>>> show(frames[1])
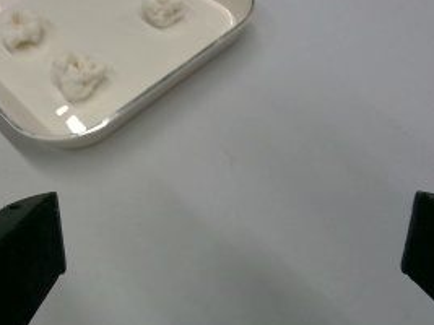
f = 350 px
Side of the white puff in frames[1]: left.
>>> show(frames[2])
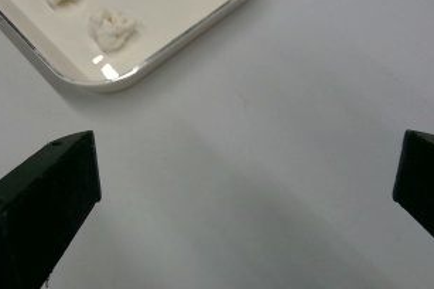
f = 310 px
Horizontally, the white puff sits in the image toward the left.
